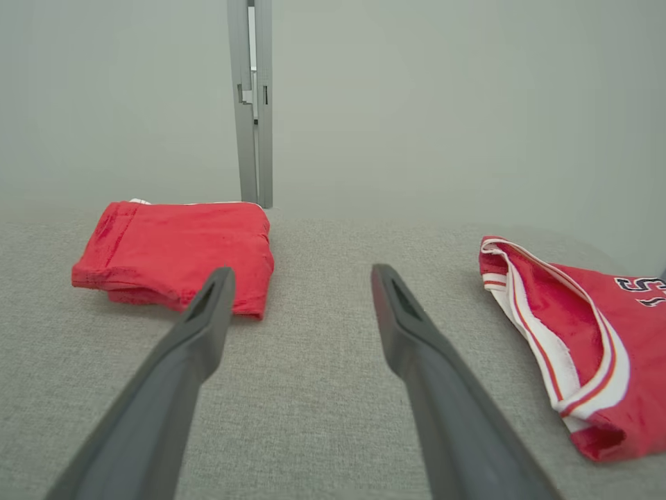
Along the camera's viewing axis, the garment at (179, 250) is 0.28 m out.
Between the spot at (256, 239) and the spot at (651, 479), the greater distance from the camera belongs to the spot at (256, 239).
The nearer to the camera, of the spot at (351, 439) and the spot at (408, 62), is the spot at (351, 439).
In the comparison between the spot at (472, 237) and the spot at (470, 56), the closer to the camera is the spot at (472, 237).
